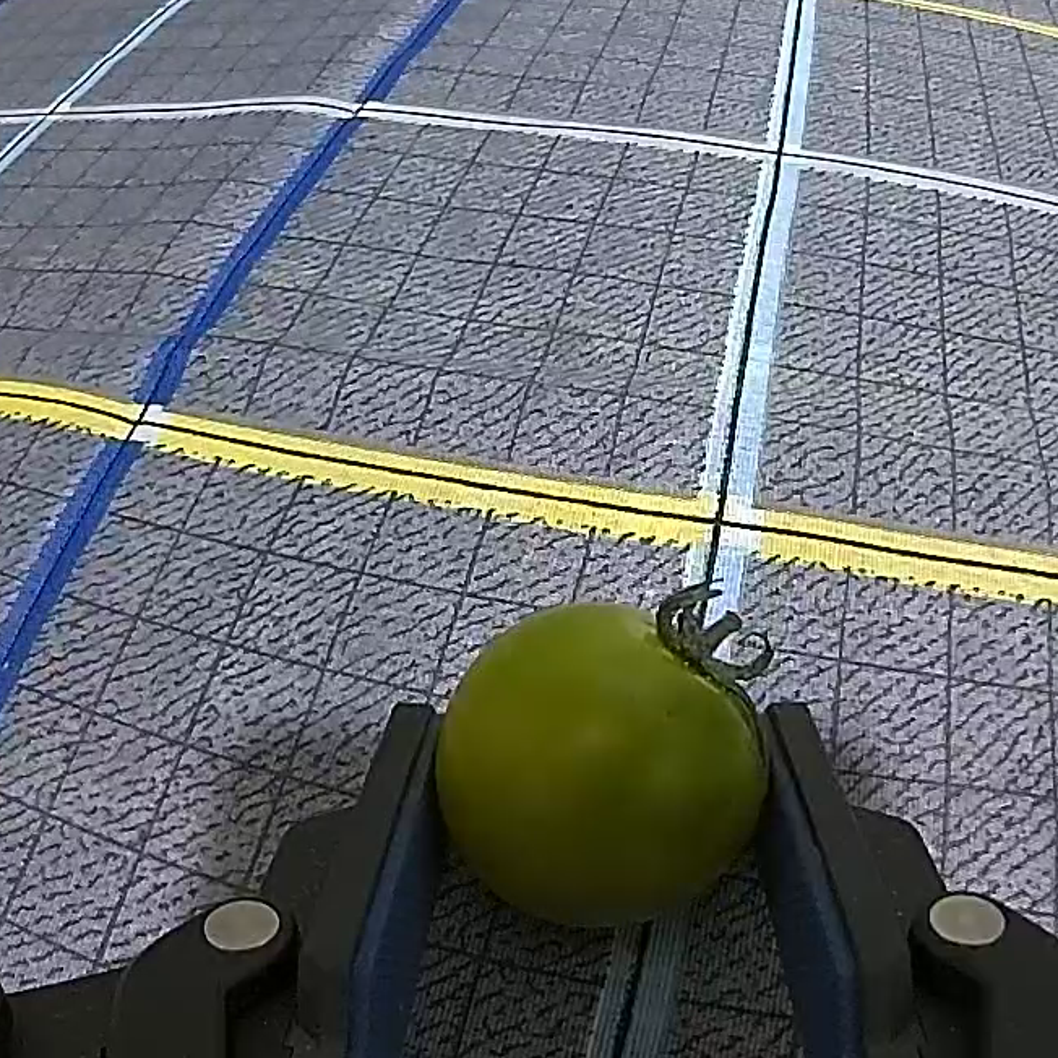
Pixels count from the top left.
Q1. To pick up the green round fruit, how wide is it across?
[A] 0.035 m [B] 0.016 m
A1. A

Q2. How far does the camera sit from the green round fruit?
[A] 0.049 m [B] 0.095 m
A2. B

